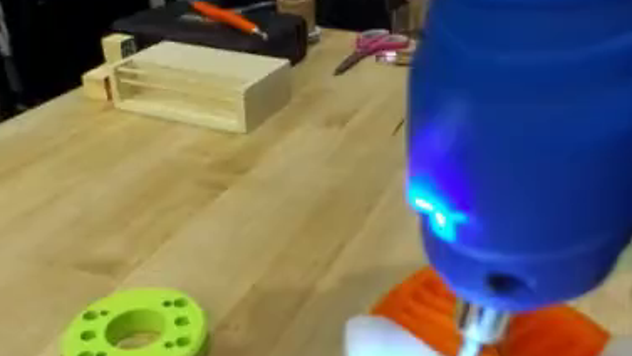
> Give me the range from the camera to the surface at column 99, row 313. Report lengths in cm. Just the number.
39.1
> Tell me which of the surface at column 297, row 157 and the surface at column 191, row 214 sits nearer to the lens.
surface at column 191, row 214
> Estimate how far from the lens the surface at column 611, row 286 is. Report lengths in cm. Just the number.
45.1
> Measure the surface at column 297, row 157 to the surface at column 361, row 178, straight line. Report lengths in cm. Just the number.
7.8
> Would you say the surface at column 272, row 151 or the surface at column 475, row 247 is farther from the camera?
surface at column 272, row 151
